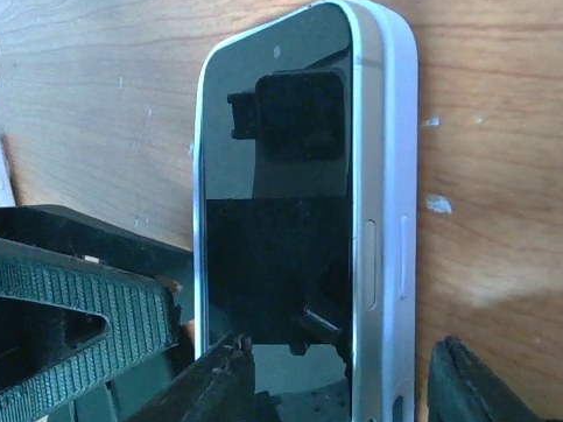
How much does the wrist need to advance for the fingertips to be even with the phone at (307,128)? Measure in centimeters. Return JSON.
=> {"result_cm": 2.5}
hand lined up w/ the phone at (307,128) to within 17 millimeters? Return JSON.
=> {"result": false}
